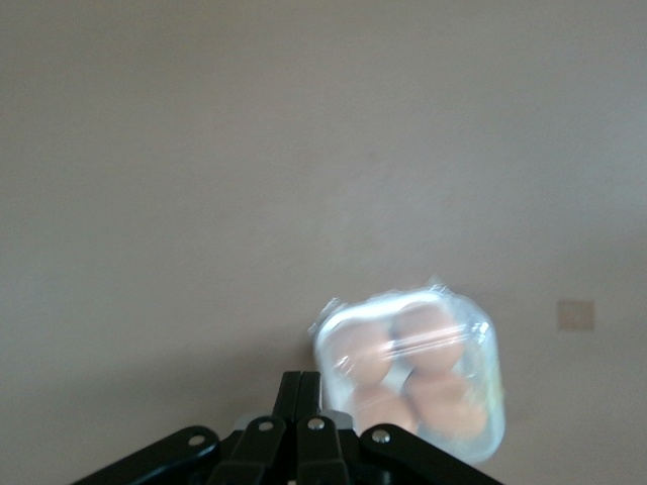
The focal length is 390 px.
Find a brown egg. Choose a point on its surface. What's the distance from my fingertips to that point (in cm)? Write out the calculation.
Where the fingertips would meet: at (302, 394), depth ~ 16.4 cm
Brown egg: at (441, 401), depth ~ 26.1 cm
Ahead = object depth - fingertip depth = 26.1 - 16.4 = 9.7 cm
Right of the fingertips ~ 8.7 cm
Down from the fingertips ~ 4.2 cm
Distance = sqrt(ahead**2 + right**2 + down**2) = sqrt(9.7**2 + 8.7**2 + 4.2**2) = 13.7 cm
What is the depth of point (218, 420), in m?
0.275
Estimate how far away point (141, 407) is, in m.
0.273
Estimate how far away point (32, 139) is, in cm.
28.8
